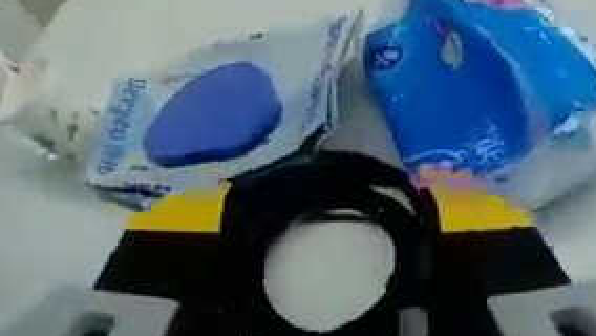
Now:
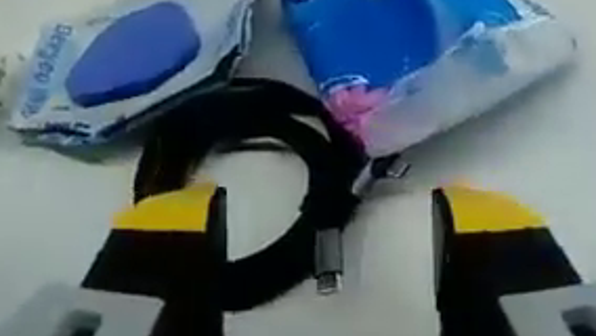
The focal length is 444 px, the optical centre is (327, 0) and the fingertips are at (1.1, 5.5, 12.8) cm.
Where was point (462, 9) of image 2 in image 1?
[551, 93]
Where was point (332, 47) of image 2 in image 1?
[418, 120]
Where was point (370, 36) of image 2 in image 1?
[456, 110]
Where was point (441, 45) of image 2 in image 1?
[531, 129]
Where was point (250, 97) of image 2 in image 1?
[335, 169]
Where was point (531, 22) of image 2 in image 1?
out of view
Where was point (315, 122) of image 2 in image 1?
[399, 195]
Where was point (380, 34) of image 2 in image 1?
[466, 109]
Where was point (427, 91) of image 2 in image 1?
[515, 180]
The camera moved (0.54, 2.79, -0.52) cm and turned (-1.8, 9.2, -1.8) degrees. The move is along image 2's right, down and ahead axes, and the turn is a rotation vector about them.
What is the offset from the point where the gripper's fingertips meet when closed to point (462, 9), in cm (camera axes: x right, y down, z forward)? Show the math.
Same point in image 1: (551, 93)
Lens distortion: too large to triangulate
Depth ≈ 16.7 cm
Right of the camera ≈ 5.3 cm
Down from the camera ≈ 0.3 cm
From the fingertips = (right, down, depth) − fingertips = (5.3, 0.3, 16.7) − (1.1, 5.5, 12.8) = (4.2, -5.2, 3.9) cm
Is that point where the fingertips would close? no
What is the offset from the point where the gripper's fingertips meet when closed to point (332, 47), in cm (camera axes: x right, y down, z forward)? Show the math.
Same point in image 1: (418, 120)
Lens distortion: too large to triangulate
Depth ≈ 20.2 cm
Right of the camera = (x − centre x) × depth / focal length = (332 − 327) × 20.2 / 444 = 0.2 cm
Down from the camera = (y − centre y) × depth / focal length = (47 − 0) × 20.2 / 444 = 2.1 cm
From the fingertips = (right, down, depth) − fingertips = (0.2, 2.1, 20.2) − (1.1, 5.5, 12.8) = (-0.9, -3.4, 7.4) cm
Is that point where the fingertips would close? no
